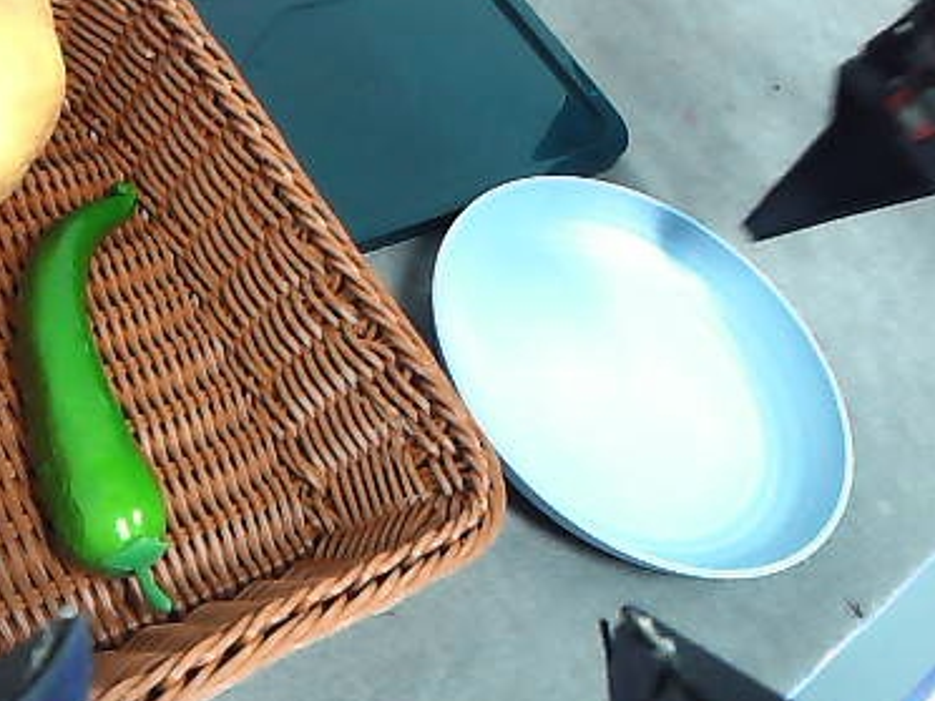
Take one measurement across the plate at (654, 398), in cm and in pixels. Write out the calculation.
Physical size: about 19.5 cm
Opposite edges: (455, 222), (825, 539)
Apparent size = sqrt((825 - 455)^2 + (539 - 222)^2) = 487 px
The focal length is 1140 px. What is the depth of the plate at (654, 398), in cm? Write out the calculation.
Depth = focal length * physical size / apparent size = 1140 * 19.5 / 487 = 45.6 cm
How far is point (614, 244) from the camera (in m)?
0.534
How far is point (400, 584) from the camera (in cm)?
33.1
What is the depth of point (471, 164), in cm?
52.8
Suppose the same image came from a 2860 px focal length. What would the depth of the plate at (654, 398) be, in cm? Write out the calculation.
Depth = focal length * physical size / apparent size = 2860 * 19.5 / 487 = 114.5 cm
